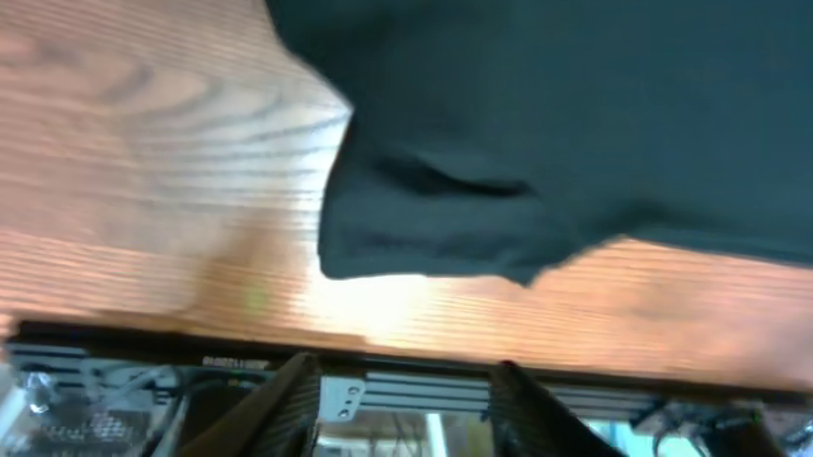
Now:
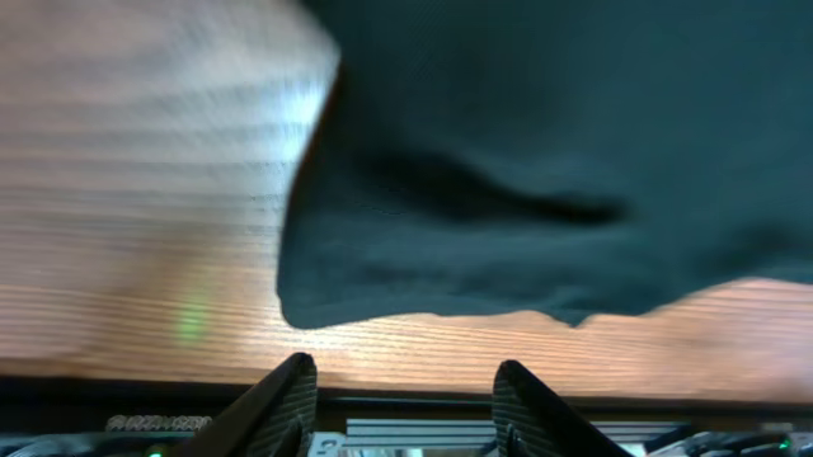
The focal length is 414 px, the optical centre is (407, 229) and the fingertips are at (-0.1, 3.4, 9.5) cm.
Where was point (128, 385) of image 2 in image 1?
[214, 340]
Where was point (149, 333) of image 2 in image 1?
[232, 294]
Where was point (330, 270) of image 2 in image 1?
[351, 235]
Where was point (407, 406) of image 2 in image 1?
[414, 368]
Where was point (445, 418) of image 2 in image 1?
[445, 377]
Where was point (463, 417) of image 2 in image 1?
[460, 377]
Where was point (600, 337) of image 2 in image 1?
[562, 306]
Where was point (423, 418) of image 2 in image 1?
[428, 376]
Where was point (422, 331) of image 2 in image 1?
[418, 297]
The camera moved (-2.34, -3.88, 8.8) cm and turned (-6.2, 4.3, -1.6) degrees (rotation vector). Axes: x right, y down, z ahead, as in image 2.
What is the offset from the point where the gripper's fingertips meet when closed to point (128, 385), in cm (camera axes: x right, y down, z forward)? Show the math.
In image 1: (214, 340)
Lens distortion: small
With the camera's turn undone = (214, 340) rotated by (6.2, -4.3, 1.6) degrees = (177, 291)
Disparity in y = 291 − 385 = -94 px
Pixels from centre = 291 − 229 = 62 px
Depth = (focal length × move down − pixels from centre × move ahead) / disparity = (414 × (-3.88) − 62 × 8.8) / (-94) = (-1606.32 − 545.6) / (-94) = -2151.92 / (-94) = 22.9 cm
Right of the camera ≈ -15.6 cm
Down from the camera ≈ 8.8 cm
Offset = (right, down, depth) − fingertips = (-15.6, 8.8, 22.9) − (-0.1, 3.4, 9.5) = (-15.5, 5.4, 13.4) cm
Between the fingers? no
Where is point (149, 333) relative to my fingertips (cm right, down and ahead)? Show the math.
In image 1: (232, 294)
Lens distortion: small
With the camera's turn undone = (232, 294) rotated by (6.2, -4.3, 1.6) degrees = (195, 245)
Disparity in y = 245 − 333 = -88 px
Pixels from centre = 245 − 229 = 16 px
Depth = (focal length × move down − pixels from centre × move ahead) / disparity = (414 × (-3.88) − 16 × 8.8) / (-88) = (-1606.32 − 140.8) / (-88) = -1747.12 / (-88) = 19.9 cm
Right of the camera ≈ -12.6 cm
Down from the camera ≈ 5.0 cm
Offset = (right, down, depth) − fingertips = (-12.6, 5.0, 19.9) − (-0.1, 3.4, 9.5) = (-12.5, 1.6, 10.4) cm
Between the fingers? no
